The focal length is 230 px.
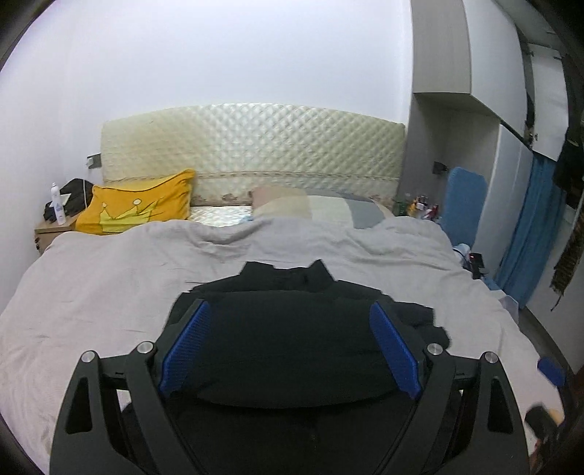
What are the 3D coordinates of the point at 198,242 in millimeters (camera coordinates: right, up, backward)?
(-266, -4, -619)

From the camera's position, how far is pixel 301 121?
976 mm

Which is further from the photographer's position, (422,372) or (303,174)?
(303,174)

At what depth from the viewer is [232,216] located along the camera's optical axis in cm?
96.7

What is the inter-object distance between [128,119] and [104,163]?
0.276 meters

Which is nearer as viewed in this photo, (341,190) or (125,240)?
(125,240)

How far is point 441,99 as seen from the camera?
85.3cm

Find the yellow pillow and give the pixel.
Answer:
[138,204]

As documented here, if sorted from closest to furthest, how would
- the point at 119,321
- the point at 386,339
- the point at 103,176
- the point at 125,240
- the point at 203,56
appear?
the point at 386,339, the point at 119,321, the point at 125,240, the point at 203,56, the point at 103,176

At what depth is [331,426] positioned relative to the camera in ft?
0.738

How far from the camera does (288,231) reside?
0.719 m

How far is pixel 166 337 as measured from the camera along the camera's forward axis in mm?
78

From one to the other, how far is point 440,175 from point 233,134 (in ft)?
4.260

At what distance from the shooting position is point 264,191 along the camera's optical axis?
3.269ft

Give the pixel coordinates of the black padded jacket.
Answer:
(292, 328)

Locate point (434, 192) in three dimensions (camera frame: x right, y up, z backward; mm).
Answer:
(986, 329, -1278)

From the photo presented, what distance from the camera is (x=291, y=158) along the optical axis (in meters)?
1.047

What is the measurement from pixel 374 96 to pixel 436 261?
3.138 feet

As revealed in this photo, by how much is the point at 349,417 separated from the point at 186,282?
1.527 feet
